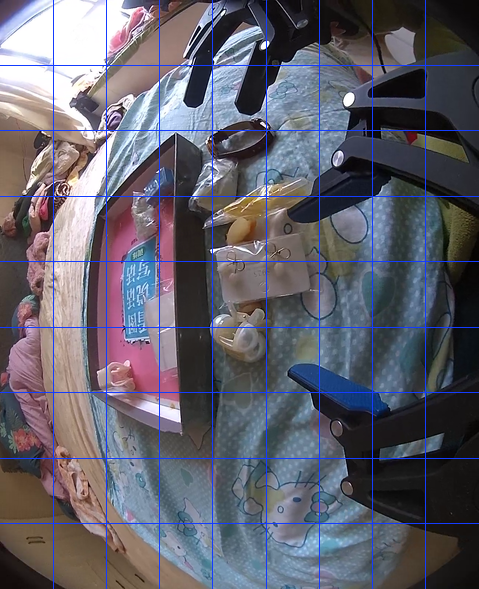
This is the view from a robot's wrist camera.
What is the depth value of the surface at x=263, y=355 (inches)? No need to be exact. 6 in
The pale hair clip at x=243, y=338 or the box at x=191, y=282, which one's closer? The pale hair clip
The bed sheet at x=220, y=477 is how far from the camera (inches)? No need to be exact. 6 in
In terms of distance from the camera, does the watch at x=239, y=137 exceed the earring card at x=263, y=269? Yes
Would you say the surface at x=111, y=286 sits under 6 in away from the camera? No
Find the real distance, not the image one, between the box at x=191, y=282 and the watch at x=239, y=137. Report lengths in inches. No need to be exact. 7 in
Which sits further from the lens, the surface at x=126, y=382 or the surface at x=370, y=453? The surface at x=126, y=382
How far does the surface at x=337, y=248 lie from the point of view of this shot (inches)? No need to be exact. 6 in
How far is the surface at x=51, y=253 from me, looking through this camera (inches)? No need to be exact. 35 in
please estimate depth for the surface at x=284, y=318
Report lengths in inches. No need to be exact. 6 in
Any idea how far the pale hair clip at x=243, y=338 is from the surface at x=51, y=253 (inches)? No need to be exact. 49 in
